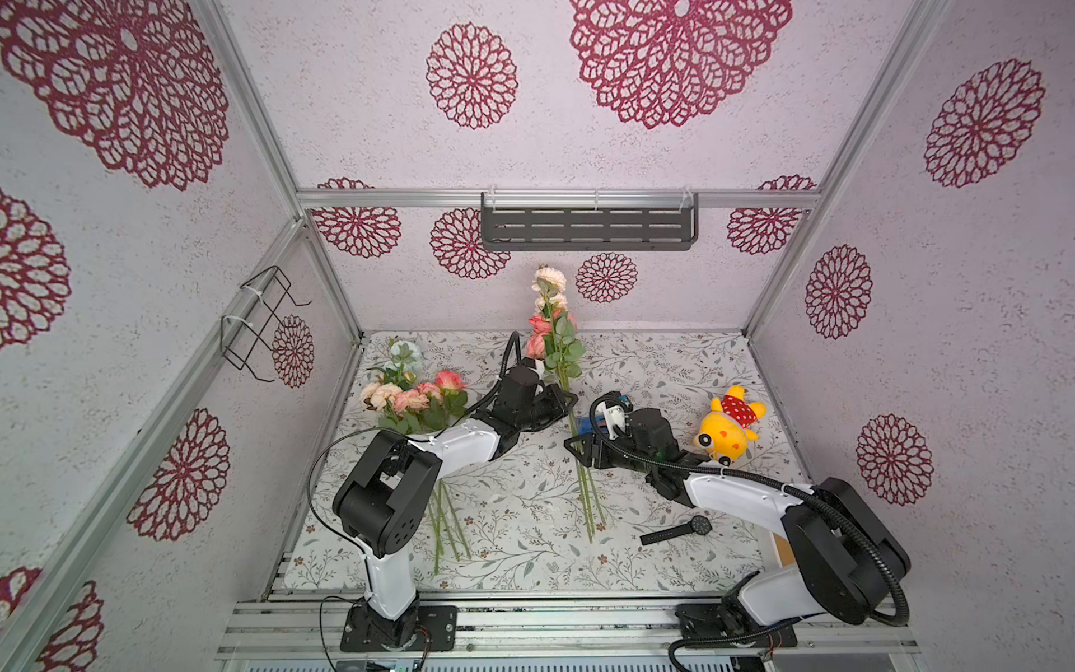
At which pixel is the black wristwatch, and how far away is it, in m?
(700, 525), 0.873 m
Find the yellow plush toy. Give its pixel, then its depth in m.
(725, 433), 0.933 m
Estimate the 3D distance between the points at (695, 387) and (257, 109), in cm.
114.3
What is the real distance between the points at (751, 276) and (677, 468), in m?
0.726
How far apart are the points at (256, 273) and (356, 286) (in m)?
0.336
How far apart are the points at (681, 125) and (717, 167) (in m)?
0.135
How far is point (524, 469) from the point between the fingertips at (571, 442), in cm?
15.7
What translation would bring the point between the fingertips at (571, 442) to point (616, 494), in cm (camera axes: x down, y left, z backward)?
12.4, -10.5, -5.2
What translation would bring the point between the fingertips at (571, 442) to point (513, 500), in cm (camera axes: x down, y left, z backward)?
13.5, 12.3, -4.8
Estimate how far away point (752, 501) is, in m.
0.535
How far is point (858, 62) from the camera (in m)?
0.767
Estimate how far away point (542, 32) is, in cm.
73.0
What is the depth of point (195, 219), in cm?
68.6
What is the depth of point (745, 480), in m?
0.566
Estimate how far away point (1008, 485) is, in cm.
60.1
